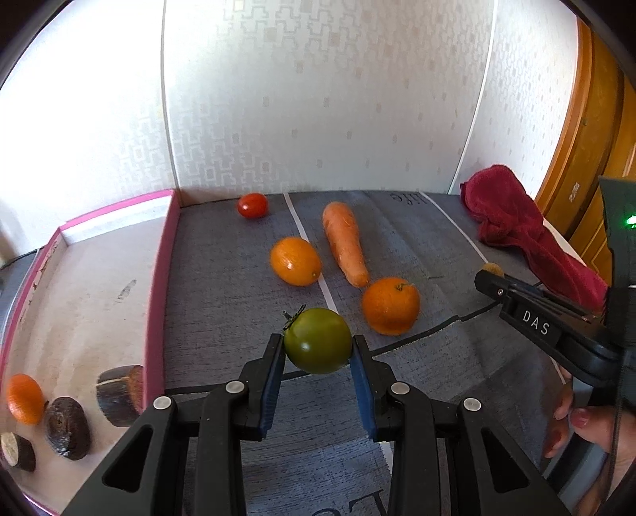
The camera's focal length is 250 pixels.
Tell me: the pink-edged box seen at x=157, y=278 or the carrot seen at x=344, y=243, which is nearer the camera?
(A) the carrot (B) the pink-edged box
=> (B)
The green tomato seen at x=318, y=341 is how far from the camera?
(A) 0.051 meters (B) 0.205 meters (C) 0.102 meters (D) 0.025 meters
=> (C)
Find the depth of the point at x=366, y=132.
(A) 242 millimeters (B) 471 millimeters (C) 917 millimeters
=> (A)
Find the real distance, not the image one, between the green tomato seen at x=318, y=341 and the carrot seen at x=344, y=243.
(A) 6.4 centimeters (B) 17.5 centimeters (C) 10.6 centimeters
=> (C)
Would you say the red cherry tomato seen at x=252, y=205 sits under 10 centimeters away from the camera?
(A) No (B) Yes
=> (A)
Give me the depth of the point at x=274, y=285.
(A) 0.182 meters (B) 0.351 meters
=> (A)
